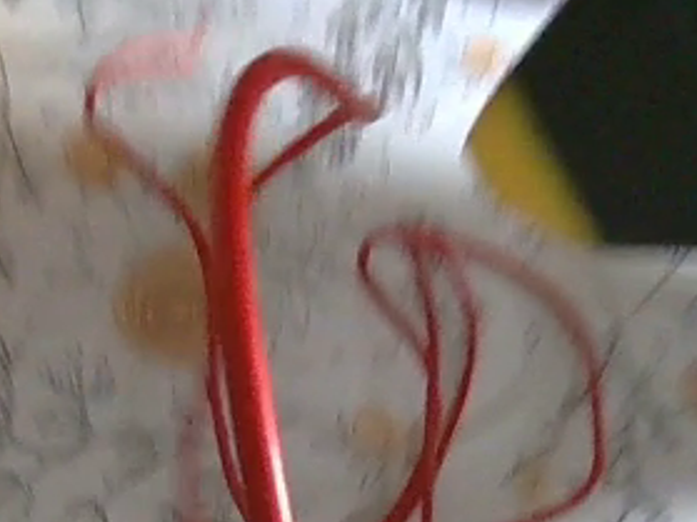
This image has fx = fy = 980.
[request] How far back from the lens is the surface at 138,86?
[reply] 12.2 inches
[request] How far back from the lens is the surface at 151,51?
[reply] 12.5 inches
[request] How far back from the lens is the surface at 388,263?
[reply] 11.8 inches
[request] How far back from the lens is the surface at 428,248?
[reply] 12.0 inches
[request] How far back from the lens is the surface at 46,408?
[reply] 10.3 inches
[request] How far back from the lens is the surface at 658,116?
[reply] 6.3 inches
